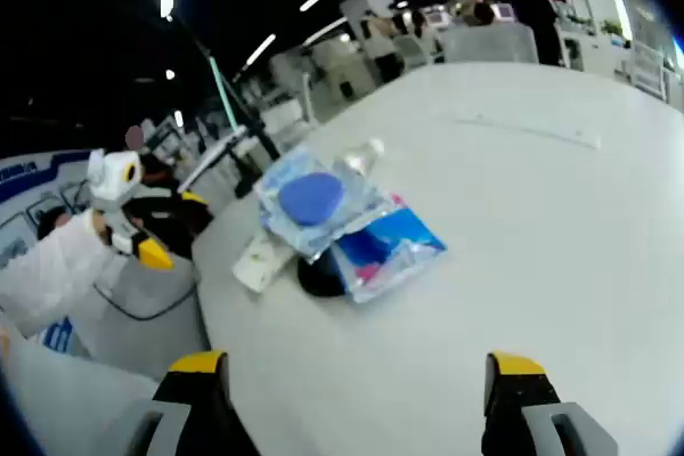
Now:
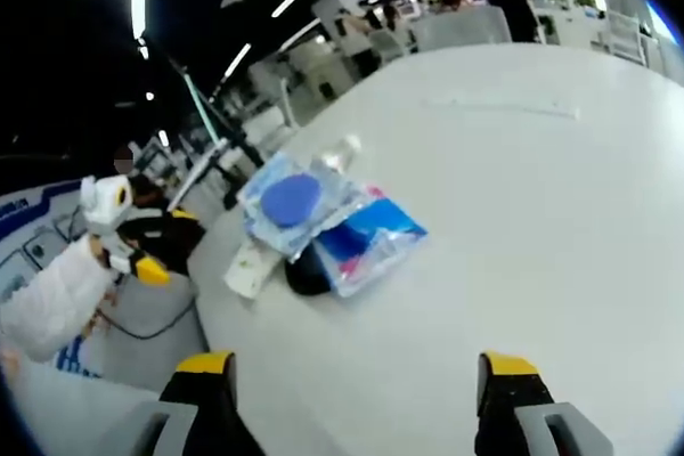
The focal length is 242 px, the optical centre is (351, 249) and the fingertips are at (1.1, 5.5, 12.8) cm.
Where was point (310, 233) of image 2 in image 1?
[331, 235]
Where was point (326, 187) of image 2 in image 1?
[349, 189]
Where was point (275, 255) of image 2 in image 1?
[288, 252]
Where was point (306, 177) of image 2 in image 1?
[328, 176]
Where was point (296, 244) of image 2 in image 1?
[316, 245]
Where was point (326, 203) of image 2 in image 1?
[349, 206]
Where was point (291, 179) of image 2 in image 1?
[312, 177]
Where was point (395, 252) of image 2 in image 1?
[414, 264]
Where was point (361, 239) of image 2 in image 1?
[383, 248]
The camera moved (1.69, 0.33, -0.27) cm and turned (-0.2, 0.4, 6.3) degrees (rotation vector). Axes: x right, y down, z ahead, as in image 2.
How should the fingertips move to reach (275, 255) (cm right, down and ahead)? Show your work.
Same point in image 1: (288, 252)
Lens distortion: too large to triangulate
Estimated depth ≈ 29.2 cm
Right of the camera ≈ -9.5 cm
Down from the camera ≈ 0.9 cm
From the fingertips = (right, down, depth) − fingertips = (-9.5, 0.9, 29.2) − (1.1, 5.5, 12.8) = (-10.6, -4.6, 16.4) cm
If I closed now, would that point be between the fingertips? no
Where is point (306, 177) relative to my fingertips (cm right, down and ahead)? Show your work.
Same point in image 1: (328, 176)
Lens distortion: too large to triangulate
Estimated depth ≈ 28.5 cm
Right of the camera ≈ -5.5 cm
Down from the camera ≈ -8.8 cm
From the fingertips = (right, down, depth) − fingertips = (-5.5, -8.8, 28.5) − (1.1, 5.5, 12.8) = (-6.6, -14.3, 15.7) cm
If I closed now, would that point be between the fingertips? no
